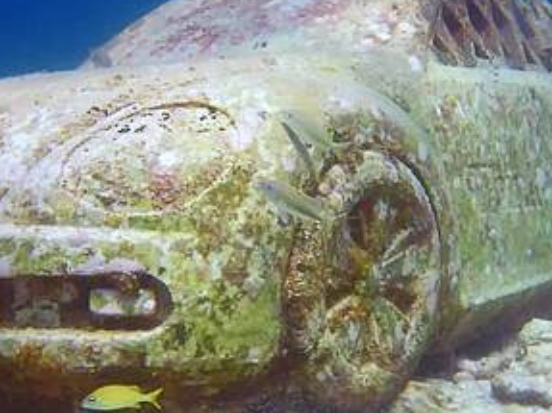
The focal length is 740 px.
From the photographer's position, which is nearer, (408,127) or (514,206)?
(408,127)

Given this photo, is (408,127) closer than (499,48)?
Yes

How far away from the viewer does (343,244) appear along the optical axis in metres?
2.65

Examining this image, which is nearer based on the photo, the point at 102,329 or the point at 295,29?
the point at 102,329

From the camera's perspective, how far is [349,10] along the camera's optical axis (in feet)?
12.8

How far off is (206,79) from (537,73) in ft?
8.78

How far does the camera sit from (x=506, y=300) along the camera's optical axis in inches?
144

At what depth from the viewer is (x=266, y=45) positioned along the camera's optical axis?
381 centimetres

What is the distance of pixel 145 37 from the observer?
447cm

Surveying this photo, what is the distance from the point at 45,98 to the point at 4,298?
844mm

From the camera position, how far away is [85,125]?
2585mm

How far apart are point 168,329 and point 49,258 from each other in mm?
425

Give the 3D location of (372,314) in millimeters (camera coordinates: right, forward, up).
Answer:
(361, 2751, -403)

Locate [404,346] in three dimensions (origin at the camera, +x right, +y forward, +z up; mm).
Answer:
(503, 2858, -546)

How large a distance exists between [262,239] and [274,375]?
0.51 m

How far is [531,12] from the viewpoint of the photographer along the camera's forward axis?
5113 millimetres

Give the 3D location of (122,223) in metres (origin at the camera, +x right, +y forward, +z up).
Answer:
(-0.48, 2.29, -0.05)

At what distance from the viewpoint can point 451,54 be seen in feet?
13.2

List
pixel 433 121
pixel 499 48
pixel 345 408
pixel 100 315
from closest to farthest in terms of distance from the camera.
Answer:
pixel 100 315 < pixel 345 408 < pixel 433 121 < pixel 499 48

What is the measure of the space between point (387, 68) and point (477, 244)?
94cm

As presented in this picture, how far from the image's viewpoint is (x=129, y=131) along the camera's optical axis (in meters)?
2.50

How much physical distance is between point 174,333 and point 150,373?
0.16 meters

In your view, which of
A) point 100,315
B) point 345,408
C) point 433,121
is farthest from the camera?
point 433,121
